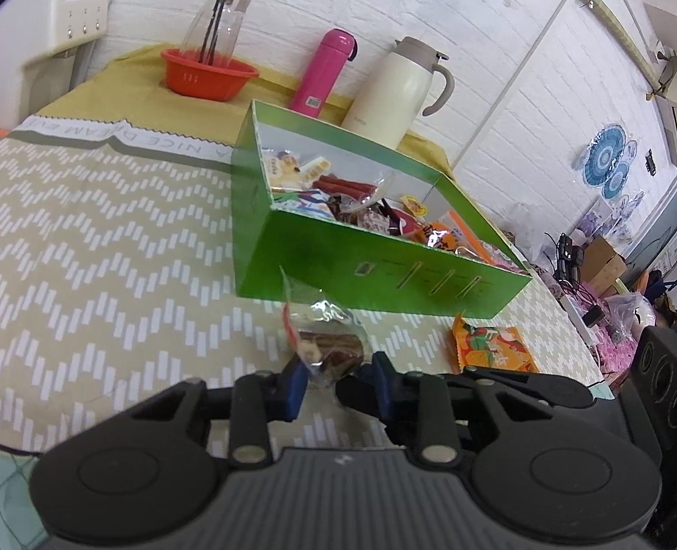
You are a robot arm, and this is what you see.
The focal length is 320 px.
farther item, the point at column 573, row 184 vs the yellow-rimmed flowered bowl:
no yellow-rimmed flowered bowl in this image
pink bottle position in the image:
column 321, row 71
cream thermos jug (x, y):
column 392, row 89
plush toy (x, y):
not in this picture
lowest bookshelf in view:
nope
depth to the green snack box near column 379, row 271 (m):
0.213
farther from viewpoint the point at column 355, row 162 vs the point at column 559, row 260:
point at column 559, row 260
